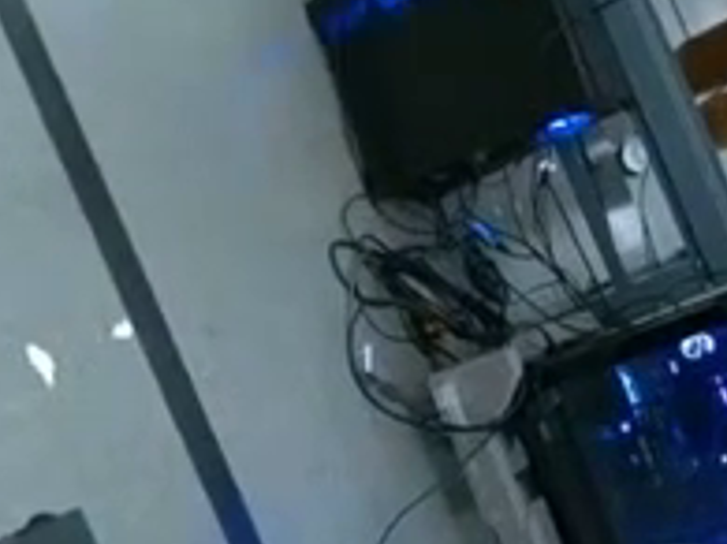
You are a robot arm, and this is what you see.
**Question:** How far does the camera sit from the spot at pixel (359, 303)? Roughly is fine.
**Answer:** ~86 in

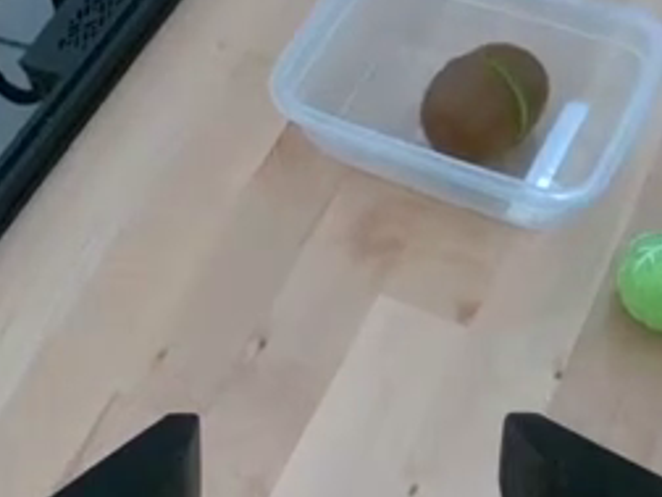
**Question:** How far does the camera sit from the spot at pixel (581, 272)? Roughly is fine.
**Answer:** ~16 in

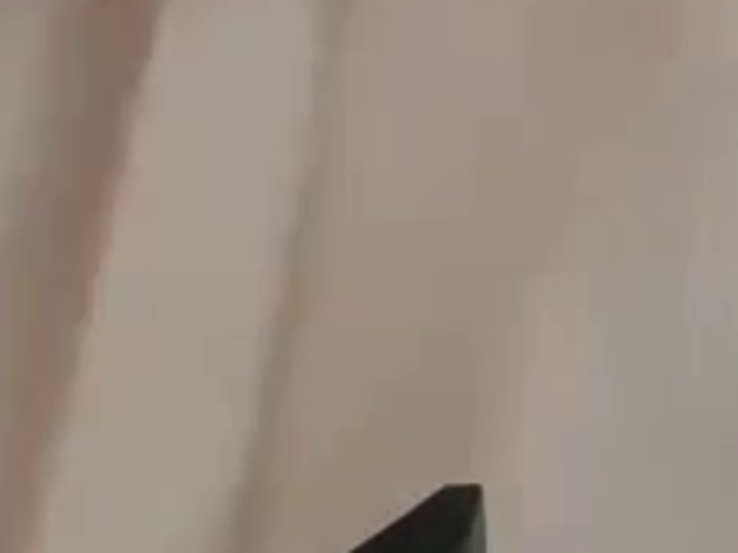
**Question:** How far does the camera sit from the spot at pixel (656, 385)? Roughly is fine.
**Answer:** ~9 in

